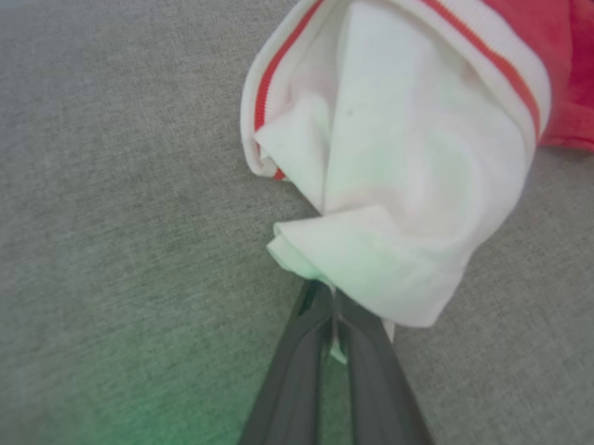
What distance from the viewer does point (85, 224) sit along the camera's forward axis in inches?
4.40

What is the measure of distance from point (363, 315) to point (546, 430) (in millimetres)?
87

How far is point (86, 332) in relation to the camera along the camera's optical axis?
0.10 metres

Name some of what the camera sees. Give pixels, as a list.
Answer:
- white sleeve (402, 186)

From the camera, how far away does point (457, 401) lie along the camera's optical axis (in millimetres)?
98

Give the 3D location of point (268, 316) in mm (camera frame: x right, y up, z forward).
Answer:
(-9, -30, 101)

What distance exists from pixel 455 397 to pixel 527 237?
2.73 inches

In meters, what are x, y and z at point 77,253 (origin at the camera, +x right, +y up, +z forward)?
(-0.071, -0.010, 0.109)

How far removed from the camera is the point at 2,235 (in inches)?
4.38

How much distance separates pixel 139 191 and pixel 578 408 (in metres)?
0.17

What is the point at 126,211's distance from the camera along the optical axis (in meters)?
0.11

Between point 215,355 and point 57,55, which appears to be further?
point 57,55

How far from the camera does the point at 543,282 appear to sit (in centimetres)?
11.0

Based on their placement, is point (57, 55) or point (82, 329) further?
point (57, 55)

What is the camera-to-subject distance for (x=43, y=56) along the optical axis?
0.14 metres

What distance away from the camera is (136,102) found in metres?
0.13

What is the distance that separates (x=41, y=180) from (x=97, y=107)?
34mm
